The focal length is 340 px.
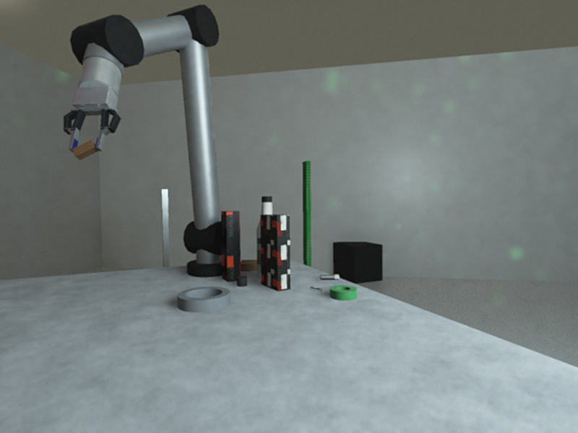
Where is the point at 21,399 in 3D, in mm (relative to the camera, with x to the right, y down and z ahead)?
(-292, 200, 367)

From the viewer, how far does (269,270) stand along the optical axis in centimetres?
83.6

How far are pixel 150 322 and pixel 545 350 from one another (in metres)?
2.308

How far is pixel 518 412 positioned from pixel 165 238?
2751 millimetres

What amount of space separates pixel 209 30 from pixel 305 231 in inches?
59.85

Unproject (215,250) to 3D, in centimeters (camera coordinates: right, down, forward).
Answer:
(-21.2, 9.9, 97.5)

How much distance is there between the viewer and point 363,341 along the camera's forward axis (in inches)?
20.13

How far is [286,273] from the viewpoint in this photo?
81.7 centimetres

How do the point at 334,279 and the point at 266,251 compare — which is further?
the point at 334,279

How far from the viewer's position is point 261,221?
33.99 inches

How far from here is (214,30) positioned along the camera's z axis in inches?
37.68

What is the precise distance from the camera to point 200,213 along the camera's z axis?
982 mm

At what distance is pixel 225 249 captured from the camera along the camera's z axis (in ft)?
3.011

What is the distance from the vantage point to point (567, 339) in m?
2.130

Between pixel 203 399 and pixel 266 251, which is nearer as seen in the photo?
pixel 203 399

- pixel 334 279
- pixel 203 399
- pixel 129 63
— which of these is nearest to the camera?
pixel 203 399

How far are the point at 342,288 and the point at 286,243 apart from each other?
16.7 cm

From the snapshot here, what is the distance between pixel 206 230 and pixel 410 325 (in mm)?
618

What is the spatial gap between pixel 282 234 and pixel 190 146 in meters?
0.392

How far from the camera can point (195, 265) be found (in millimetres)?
972

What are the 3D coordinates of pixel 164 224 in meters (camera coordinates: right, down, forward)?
(-1.028, 0.063, 2.780)

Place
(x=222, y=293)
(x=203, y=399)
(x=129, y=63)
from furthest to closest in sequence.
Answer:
(x=129, y=63)
(x=222, y=293)
(x=203, y=399)
